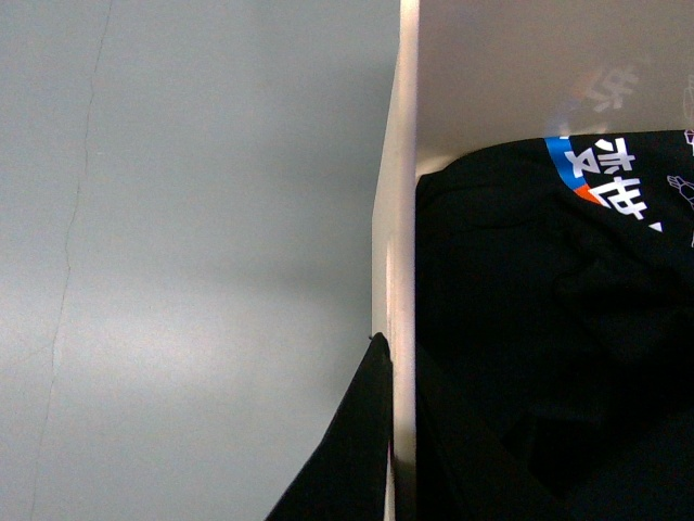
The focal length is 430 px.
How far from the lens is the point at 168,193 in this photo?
0.919 ft

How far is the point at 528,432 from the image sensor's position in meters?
0.212

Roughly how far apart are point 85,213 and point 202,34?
0.472 feet

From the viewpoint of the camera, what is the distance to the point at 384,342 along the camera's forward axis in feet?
0.297

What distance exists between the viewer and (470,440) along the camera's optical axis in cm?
6.6

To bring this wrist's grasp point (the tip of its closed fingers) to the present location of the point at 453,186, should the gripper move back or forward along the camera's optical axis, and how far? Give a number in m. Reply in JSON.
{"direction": "forward", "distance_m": 0.143}

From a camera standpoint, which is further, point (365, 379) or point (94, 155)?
point (94, 155)

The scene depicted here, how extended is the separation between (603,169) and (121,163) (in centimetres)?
29.6

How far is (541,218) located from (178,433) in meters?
0.251

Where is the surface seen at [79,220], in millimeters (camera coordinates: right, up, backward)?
(-172, 30, -277)

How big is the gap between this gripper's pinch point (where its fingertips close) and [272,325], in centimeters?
18.0

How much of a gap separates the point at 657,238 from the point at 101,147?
339 mm

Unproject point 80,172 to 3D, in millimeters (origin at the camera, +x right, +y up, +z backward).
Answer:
(-174, 62, -280)

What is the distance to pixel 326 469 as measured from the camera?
0.061 m

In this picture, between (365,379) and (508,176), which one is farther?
(508,176)

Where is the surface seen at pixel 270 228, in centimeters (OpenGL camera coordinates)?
(-4.9, 2.5, -27.8)

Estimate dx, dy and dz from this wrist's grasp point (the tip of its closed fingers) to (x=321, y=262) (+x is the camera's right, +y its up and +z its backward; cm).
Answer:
(-2.6, 2.1, -17.3)

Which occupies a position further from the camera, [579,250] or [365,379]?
[579,250]

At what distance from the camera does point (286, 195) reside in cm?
28.0

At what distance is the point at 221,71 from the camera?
0.954ft

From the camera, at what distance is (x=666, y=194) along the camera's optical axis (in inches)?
9.36

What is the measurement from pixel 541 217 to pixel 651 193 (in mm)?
61

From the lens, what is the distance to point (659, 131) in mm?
245

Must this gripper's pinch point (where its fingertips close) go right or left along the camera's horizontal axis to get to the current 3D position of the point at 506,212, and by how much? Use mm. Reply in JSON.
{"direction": "right", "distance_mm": 79}

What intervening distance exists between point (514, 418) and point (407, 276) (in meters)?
0.174
